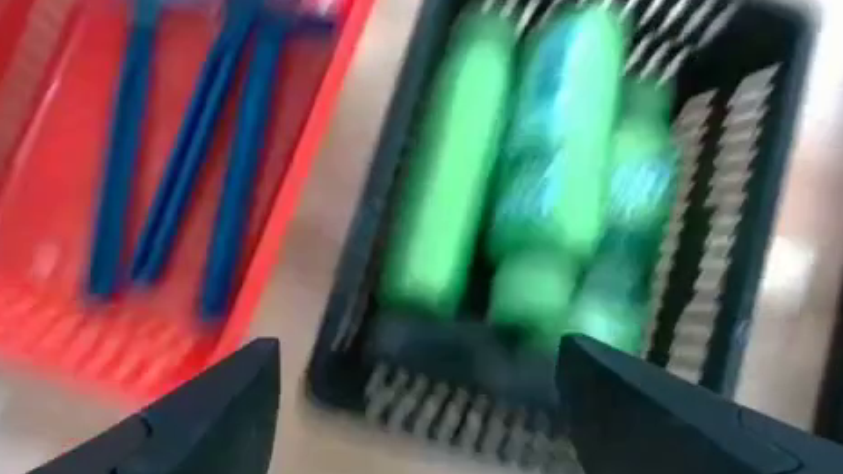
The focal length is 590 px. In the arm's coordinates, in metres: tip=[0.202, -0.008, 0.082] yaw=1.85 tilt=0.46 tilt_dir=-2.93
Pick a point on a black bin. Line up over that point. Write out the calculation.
Black bin: at (445, 386)
Spot straight below the gripper: (398, 350)
Offset right in the picture ≈ 0.016 m
Offset up in the picture ≈ -0.012 m
Picture right, in the arm's axes = (cos(yaw), sin(yaw)) = (cos(1.85), sin(1.85)) = (-0.276, 0.961)
Picture up, in the arm's axes = (-sin(yaw), cos(yaw)) = (-0.961, -0.276)
Move = offset right × picture right + offset up × picture up = 0.016 × (-0.276, 0.961) + (-0.012) × (-0.961, -0.276) = (0.007, 0.019) m
Goal = tip + move = (0.202, -0.008) + (0.007, 0.019) = (0.209, 0.011) m
Length of the move = √(0.007² + 0.019²) = 0.02025 m
Lined up before moving (within 0.02 m)? 0.02025 ≥ 0.02, so no
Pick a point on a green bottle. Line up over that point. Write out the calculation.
Green bottle: at (449, 163)
Spot straight below the gripper: (398, 350)
Offset right in the picture ≈ 0.012 m
Offset up in the picture ≈ 0.057 m
Picture right, in the arm's axes = (cos(yaw), sin(yaw)) = (cos(1.85), sin(1.85)) = (-0.276, 0.961)
Picture up, in the arm's axes = (-sin(yaw), cos(yaw)) = (-0.961, -0.276)
Move = offset right × picture right + offset up × picture up = 0.012 × (-0.276, 0.961) + 0.057 × (-0.961, -0.276) = (-0.058, -0.004) m
Goal = tip + move = (0.202, -0.008) + (-0.058, -0.004) = (0.144, -0.012) m
Length of the move = √((-0.058)² + (-0.004)²) = 0.058 m
Lined up before moving (within 0.02 m)? 0.058 ≥ 0.02, so no
